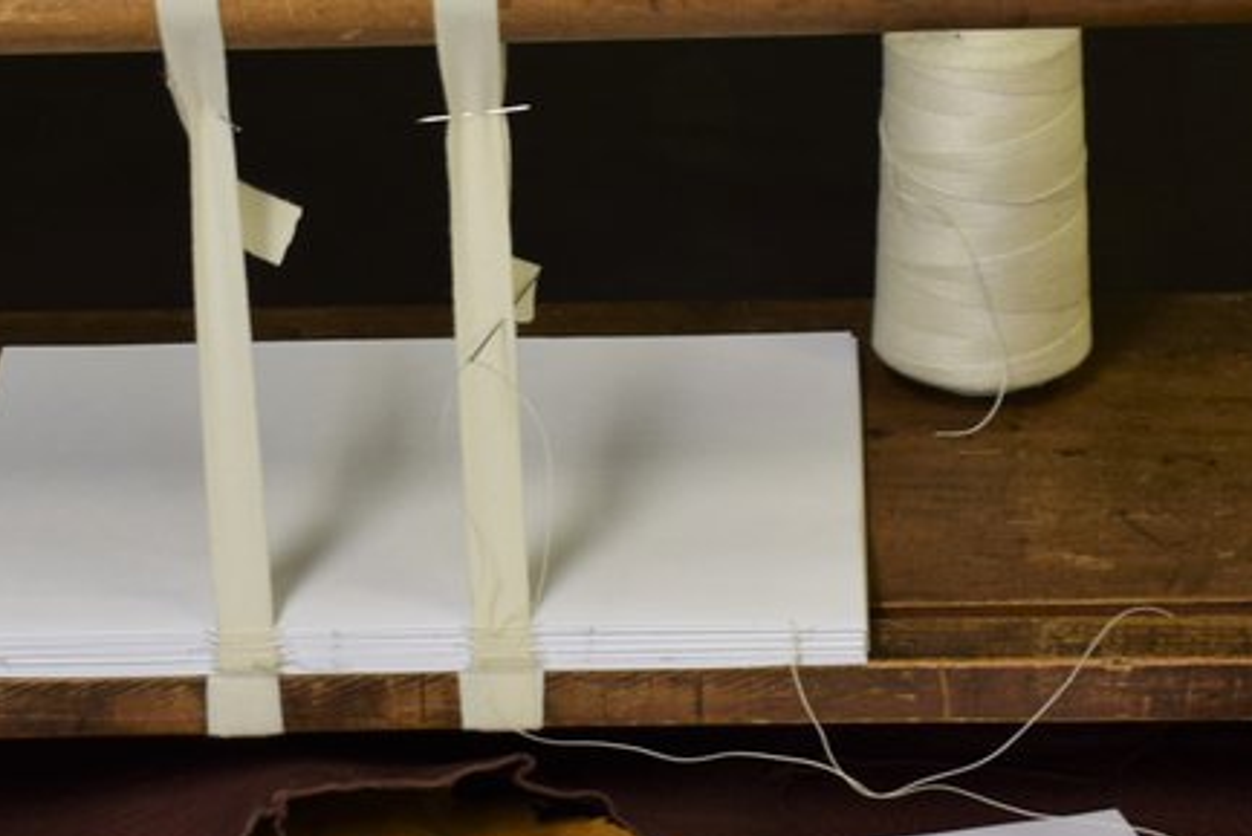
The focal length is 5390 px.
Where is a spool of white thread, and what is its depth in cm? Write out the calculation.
Position in the image: (981, 209)
Opposite edges: (978, 394), (984, 30)
Size in pixels = sqrt((984 - 978)**2 + (394 - 30)**2) = 364 px
Real size ~ 9.7 cm
Distance = focal length * real size / size in pixels = 5390 * 9.7 / 364 = 143.6 cm
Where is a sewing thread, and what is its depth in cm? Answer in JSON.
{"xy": [998, 753], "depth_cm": 140.7}
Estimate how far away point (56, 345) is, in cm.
150.4
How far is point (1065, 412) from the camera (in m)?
1.472
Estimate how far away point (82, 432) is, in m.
1.450
